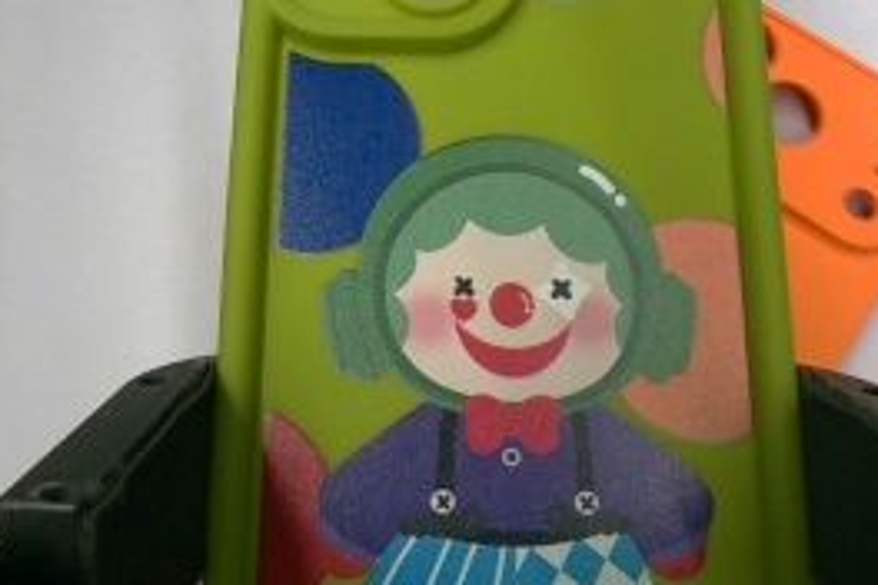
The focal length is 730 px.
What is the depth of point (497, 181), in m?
0.087
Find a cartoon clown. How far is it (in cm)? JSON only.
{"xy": [510, 304], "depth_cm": 8.4}
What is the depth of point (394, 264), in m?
0.085
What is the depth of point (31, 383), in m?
0.165
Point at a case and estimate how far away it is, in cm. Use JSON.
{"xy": [510, 570], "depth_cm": 7.8}
